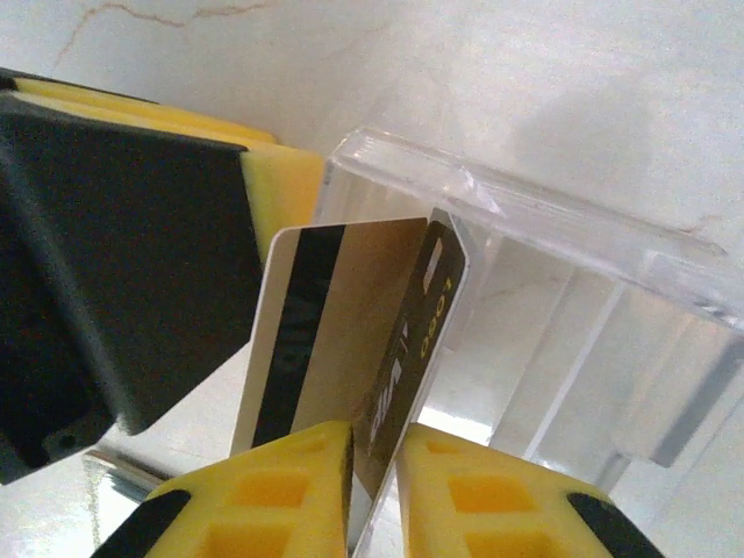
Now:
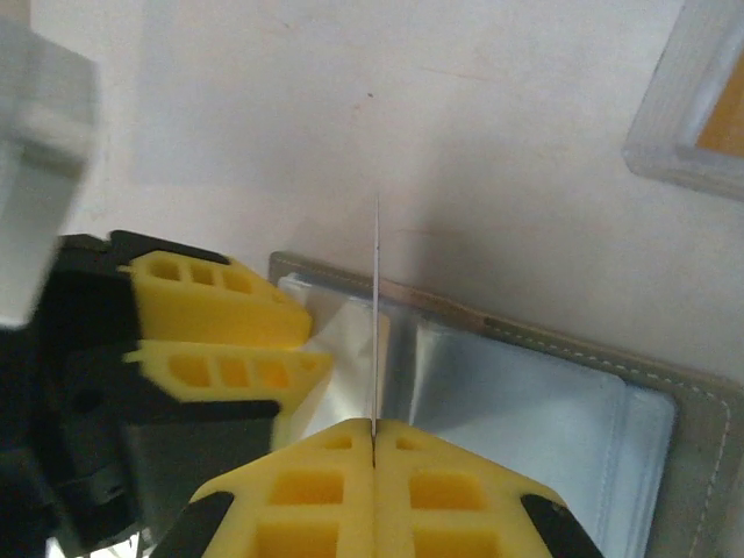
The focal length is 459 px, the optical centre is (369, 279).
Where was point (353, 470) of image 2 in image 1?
on the gripper
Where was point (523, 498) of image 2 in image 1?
on the gripper
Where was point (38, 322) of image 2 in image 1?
out of view
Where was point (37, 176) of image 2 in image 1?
out of view
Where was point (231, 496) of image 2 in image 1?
on the gripper
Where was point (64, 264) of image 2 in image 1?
out of view
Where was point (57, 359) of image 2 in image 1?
out of view
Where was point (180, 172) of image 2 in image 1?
out of view
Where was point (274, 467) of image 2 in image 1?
on the gripper
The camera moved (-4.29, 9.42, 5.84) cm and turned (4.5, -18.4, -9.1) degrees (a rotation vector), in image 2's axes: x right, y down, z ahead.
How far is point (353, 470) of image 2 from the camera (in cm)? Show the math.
Match in image 1: it moves with the camera, so can't triangulate
Depth ≈ 7.0 cm
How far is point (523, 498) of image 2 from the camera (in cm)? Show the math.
Match in image 1: it moves with the camera, so can't triangulate
Depth ≈ 6.2 cm
